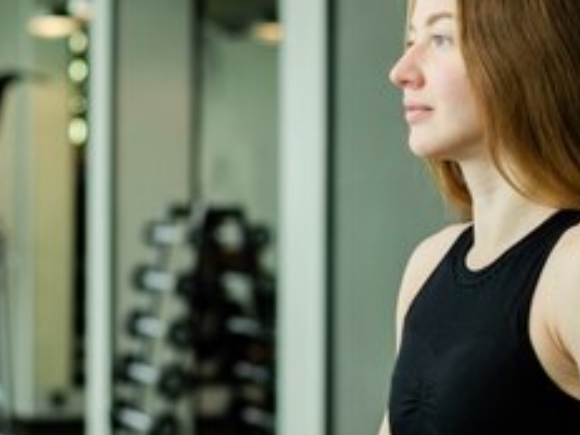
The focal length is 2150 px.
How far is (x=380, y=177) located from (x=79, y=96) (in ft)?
19.6

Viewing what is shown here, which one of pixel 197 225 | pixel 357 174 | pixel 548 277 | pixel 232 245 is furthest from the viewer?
pixel 232 245

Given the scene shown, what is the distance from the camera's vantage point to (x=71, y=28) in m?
12.9

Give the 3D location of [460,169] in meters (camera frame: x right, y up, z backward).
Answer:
(0.16, 0.04, -1.96)

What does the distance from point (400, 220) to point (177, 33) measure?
403cm

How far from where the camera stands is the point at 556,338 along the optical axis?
1718mm

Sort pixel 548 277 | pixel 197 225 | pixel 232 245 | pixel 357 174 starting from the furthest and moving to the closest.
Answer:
pixel 232 245 → pixel 197 225 → pixel 357 174 → pixel 548 277

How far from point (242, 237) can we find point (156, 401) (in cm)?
98

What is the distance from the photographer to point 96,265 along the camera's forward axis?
11213mm

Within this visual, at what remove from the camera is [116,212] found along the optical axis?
11035mm

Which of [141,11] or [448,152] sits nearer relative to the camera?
[448,152]

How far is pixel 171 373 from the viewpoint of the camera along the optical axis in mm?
9981

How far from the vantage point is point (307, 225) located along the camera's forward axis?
741 centimetres

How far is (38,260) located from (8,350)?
1336 mm

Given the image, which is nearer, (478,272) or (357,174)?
(478,272)

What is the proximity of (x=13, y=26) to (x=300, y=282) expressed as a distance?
5.94 meters

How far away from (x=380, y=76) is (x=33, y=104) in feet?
20.0

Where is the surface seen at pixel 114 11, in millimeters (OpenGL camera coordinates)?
(-894, 1047, -10926)

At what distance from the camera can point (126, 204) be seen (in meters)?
11.1

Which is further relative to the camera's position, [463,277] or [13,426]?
[13,426]

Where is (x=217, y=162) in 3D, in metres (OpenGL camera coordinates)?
(-0.45, 0.34, -13.26)

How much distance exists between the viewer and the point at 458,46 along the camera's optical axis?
1.78 m

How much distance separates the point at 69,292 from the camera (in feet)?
42.8
